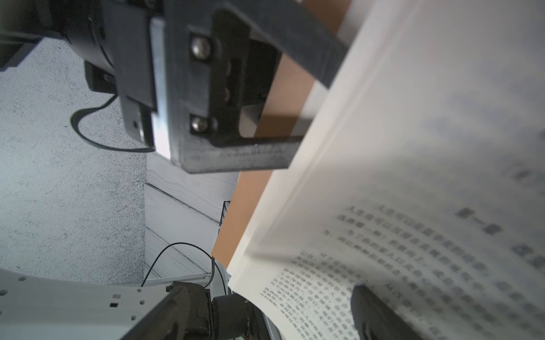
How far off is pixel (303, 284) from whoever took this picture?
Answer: Around 12 centimetres.
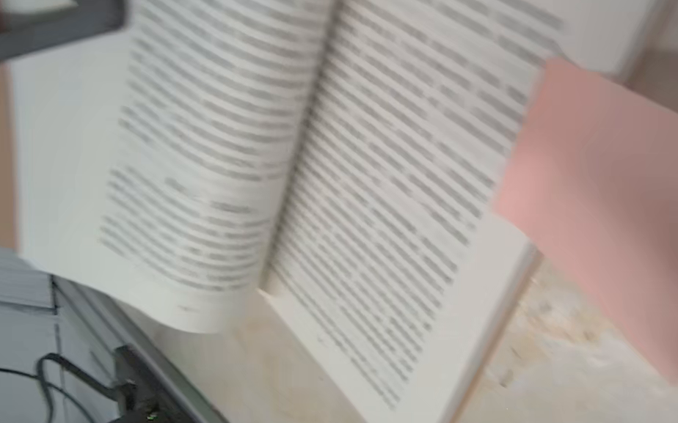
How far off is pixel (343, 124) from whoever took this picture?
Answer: Around 22 centimetres.
